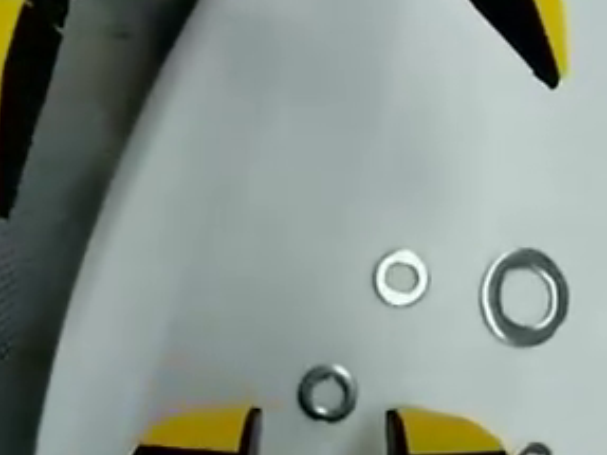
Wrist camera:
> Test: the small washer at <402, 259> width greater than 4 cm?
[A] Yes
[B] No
[B]
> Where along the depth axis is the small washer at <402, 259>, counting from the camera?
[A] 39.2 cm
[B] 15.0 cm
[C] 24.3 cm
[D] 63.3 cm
[B]
